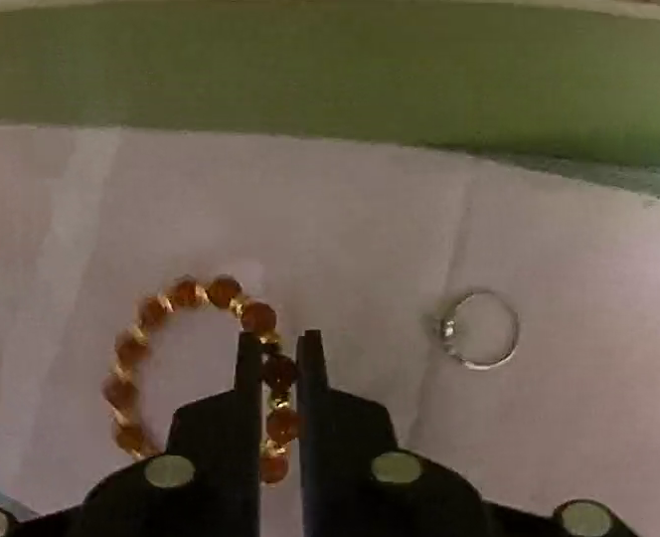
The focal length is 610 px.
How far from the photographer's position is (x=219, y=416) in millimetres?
99

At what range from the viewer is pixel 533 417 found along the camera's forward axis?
14.2cm

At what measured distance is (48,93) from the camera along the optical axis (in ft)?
0.478

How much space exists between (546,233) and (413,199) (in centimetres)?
3.5

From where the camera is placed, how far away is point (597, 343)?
0.467ft

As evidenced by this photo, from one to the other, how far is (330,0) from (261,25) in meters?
0.016

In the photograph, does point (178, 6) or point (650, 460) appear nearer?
point (178, 6)

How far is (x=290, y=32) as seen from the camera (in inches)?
4.06

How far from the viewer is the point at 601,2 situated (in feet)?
0.268

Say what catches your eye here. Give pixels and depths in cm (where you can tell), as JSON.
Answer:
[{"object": "green box", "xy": [352, 87], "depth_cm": 12.5}, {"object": "amber bead bracelet", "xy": [153, 355]}, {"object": "silver stone ring", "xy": [481, 330]}]

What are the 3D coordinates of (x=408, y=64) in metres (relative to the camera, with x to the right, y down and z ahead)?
(0.015, -0.038, 0.111)

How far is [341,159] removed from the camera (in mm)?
159

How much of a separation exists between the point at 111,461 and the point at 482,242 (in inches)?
4.50

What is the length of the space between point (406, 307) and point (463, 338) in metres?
0.016

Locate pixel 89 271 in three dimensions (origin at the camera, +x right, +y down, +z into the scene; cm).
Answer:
(-6.8, 0.2, 16.5)

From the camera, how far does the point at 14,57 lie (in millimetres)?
123
